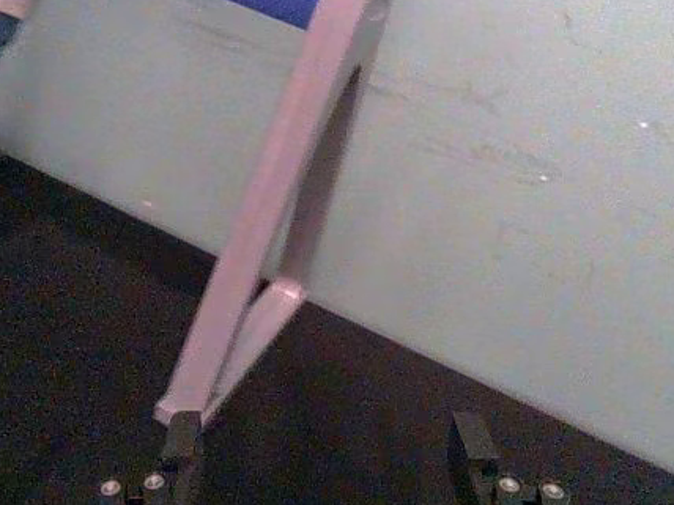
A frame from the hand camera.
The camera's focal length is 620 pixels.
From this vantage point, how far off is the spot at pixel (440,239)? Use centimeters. 43.1 centimeters
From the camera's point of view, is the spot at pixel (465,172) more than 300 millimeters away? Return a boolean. True
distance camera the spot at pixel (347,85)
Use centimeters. 31.9 centimeters
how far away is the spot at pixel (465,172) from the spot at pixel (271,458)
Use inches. 8.5 inches
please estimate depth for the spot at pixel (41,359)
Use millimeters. 326 millimeters
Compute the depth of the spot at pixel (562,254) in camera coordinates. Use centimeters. 41.2 centimeters
